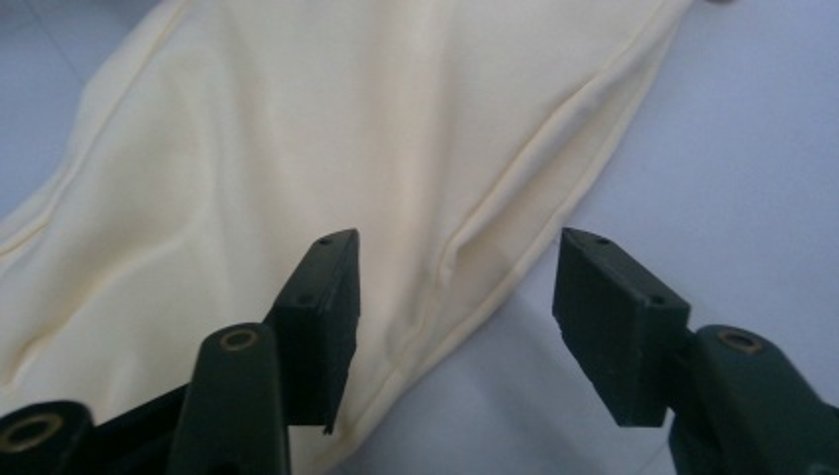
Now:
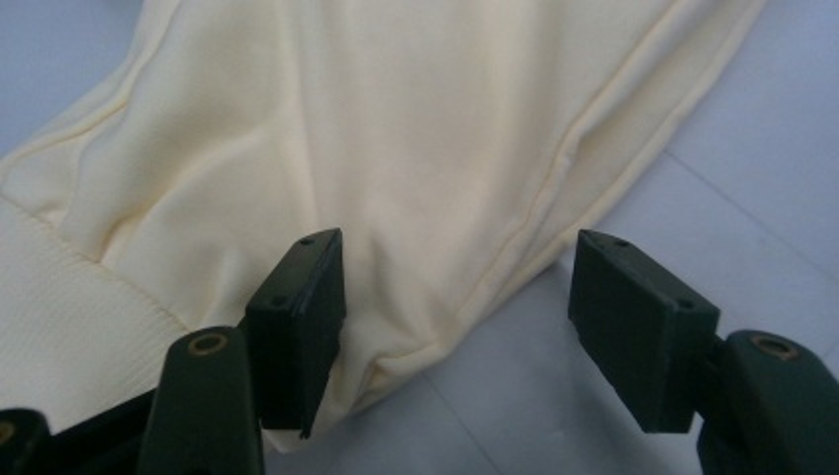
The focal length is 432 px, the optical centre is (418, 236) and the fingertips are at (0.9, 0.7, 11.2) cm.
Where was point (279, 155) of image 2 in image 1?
[195, 258]
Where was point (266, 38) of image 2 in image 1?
[185, 147]
